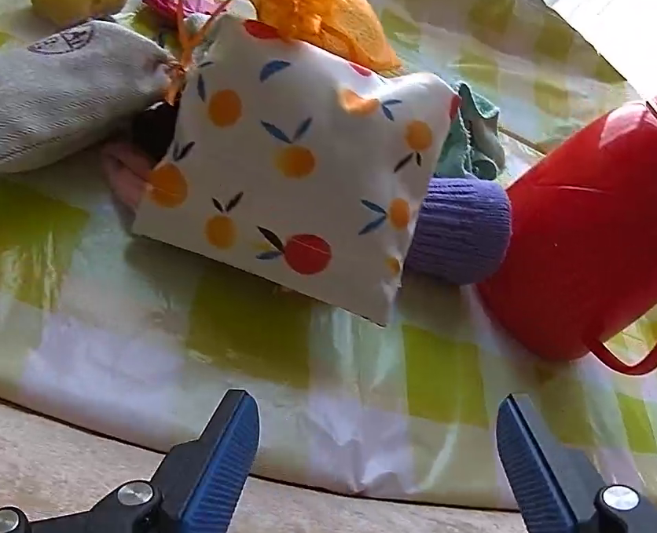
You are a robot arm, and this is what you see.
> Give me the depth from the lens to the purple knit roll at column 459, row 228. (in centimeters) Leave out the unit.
25.5
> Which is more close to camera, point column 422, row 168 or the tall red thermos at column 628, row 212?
point column 422, row 168
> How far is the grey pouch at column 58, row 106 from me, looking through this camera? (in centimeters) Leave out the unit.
16.9
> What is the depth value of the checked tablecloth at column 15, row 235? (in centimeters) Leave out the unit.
17.2
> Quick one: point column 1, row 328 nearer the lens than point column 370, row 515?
Yes
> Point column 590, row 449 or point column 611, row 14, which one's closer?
point column 590, row 449
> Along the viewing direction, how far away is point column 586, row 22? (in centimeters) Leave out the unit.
63.5
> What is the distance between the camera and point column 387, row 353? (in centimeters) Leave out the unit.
24.2
